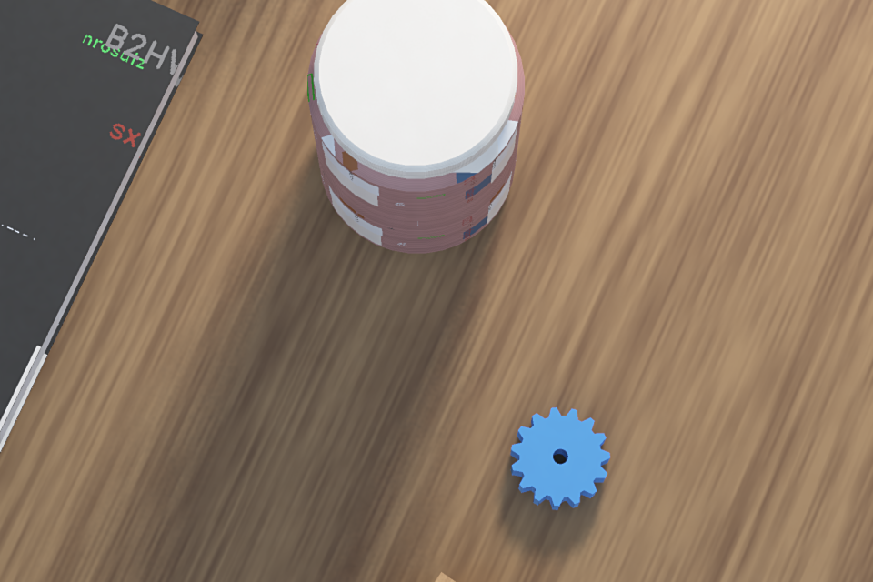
Q1. If I'm looking through this camera, how far away is the gear seen at [566, 444] (cm)? Leave out the unit.
A1. 112.4

Q2. What distance separates the jar seen at [416, 118] from the camera (cm)? Leave out the unit.
A2. 101.9

Q3. From the camera, how far is the point at [436, 218] (cm)? Leave out the unit.
A3. 108.5

Q4. Camera distance of the point at [296, 356] (cm)? Leave out the unit.
A4. 114.6

Q5. I need to know: is the point at [797, 347] over 200 centimeters from the camera? Yes or no?
A5. no

Q6. If I'm looking through this camera, how far away is the point at [422, 140] (cm)? Leave out the unit.
A6. 101.8

Q7. 70 centimeters: is the point at [109, 168] farther than that from the camera? Yes or no?
A7. yes

